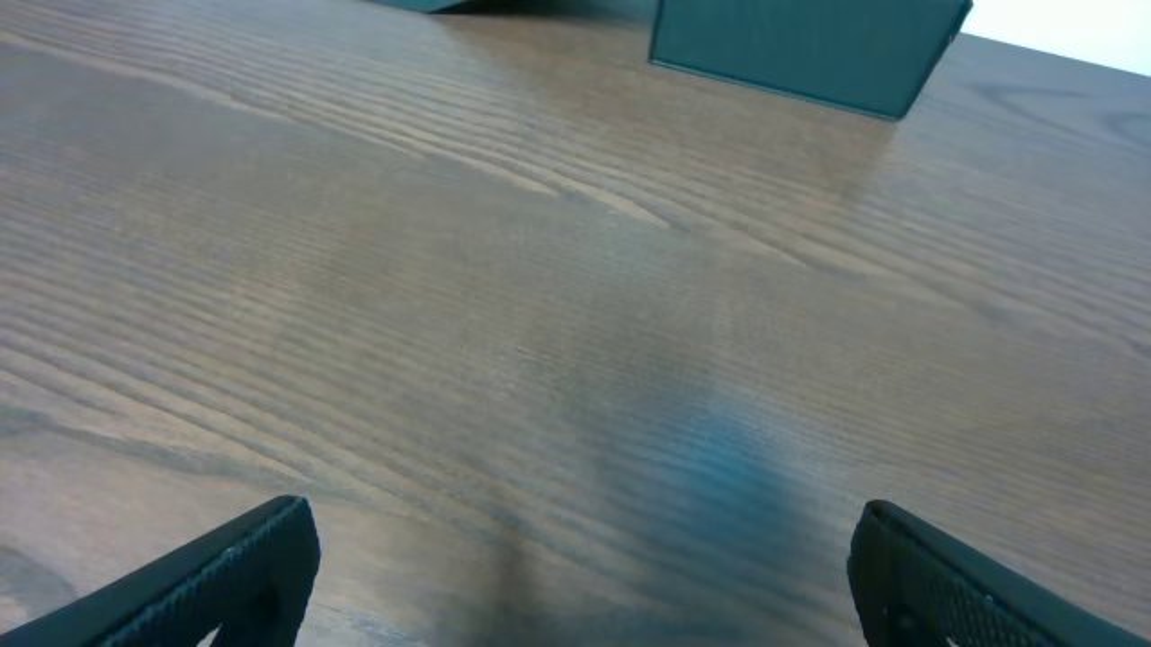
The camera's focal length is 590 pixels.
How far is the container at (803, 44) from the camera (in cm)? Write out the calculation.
True span ≈ 18.3 cm
Edges: (650, 61), (937, 61)
Span in the image = 937 - 650 = 287 px
Depth = focal length · true span / span in the image = 590 · 18.3 / 287 = 37.6 cm
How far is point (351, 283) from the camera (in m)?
0.264
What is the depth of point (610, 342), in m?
0.260
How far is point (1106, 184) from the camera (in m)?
0.381
